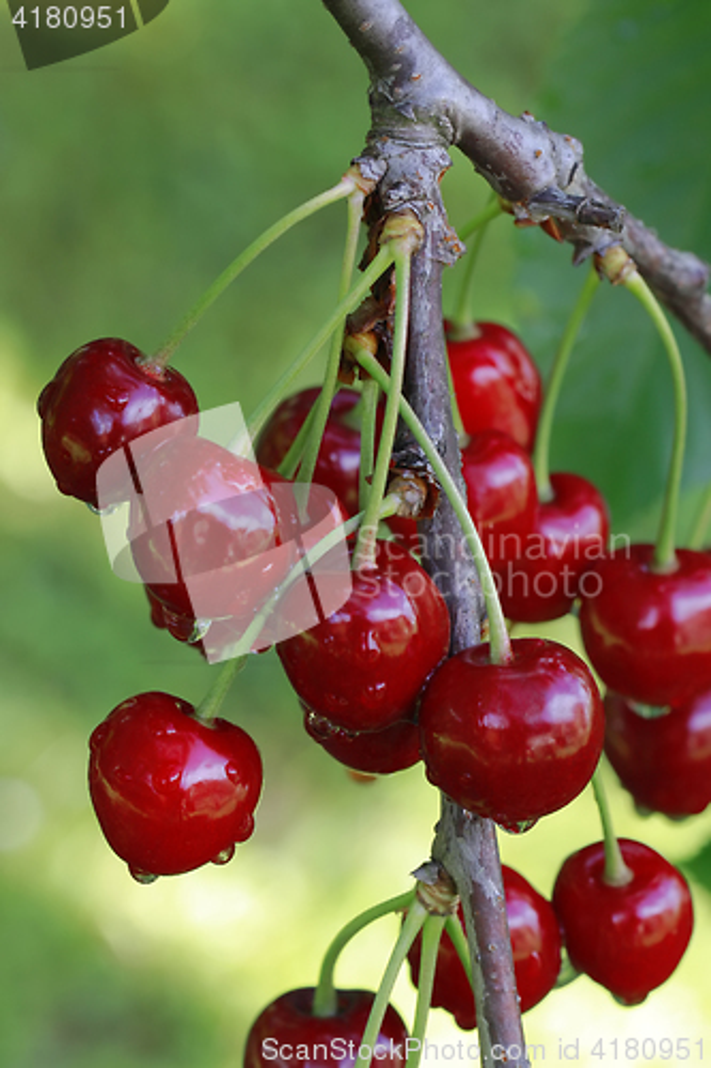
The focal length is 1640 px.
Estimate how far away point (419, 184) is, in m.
0.23
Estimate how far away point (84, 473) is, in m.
0.22
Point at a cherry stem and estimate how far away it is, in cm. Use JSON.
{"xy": [389, 411], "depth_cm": 21.8}
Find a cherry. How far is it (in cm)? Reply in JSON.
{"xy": [513, 731], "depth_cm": 21.2}
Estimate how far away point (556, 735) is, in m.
0.21
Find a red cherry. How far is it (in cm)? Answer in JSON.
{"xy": [171, 784], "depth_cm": 21.8}
